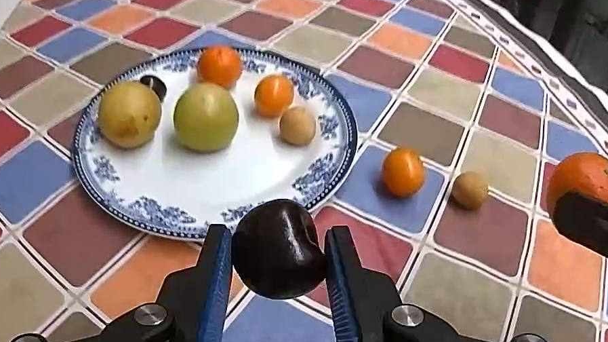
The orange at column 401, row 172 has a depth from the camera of 272 mm.
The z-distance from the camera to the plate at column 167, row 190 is 271 mm.
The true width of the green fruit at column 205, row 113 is 46 mm.
